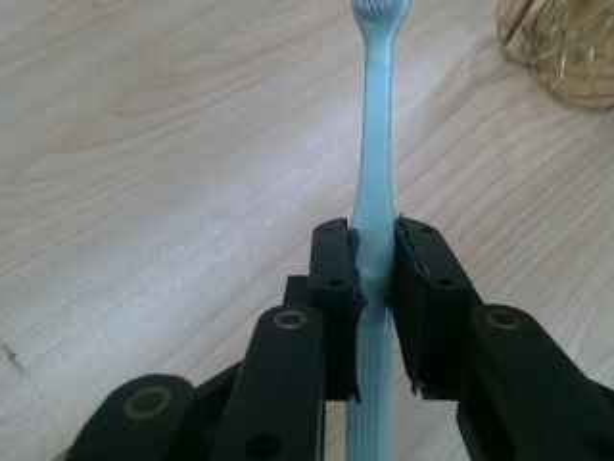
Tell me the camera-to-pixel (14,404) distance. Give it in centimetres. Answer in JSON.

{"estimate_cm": 17.5}

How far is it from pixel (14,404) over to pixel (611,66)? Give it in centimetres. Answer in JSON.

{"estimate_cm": 29.5}

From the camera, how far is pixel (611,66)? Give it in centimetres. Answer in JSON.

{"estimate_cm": 18.1}

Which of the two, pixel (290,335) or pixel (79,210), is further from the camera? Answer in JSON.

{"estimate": "pixel (79,210)"}

